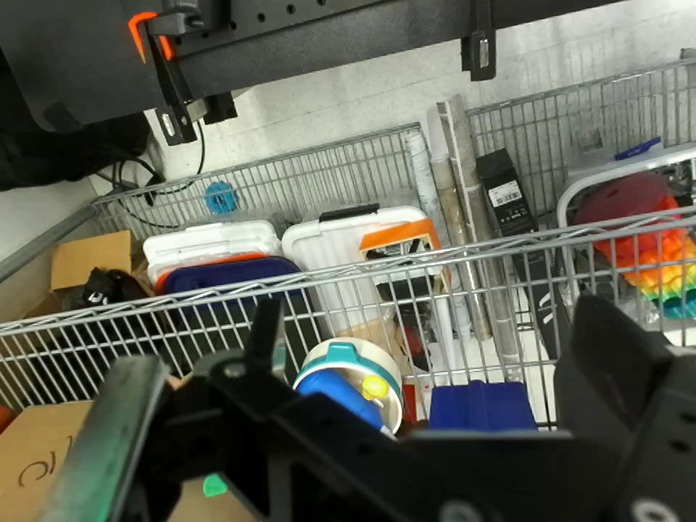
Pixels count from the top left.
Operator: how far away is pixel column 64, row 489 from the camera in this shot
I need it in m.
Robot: 0.09 m
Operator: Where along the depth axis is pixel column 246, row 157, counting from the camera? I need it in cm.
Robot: 130 cm
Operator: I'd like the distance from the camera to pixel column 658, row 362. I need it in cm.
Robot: 13 cm
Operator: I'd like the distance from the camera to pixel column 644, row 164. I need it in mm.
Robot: 921 mm
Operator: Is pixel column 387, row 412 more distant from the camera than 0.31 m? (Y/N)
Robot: Y
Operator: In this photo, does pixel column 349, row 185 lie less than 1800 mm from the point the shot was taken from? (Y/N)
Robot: Y
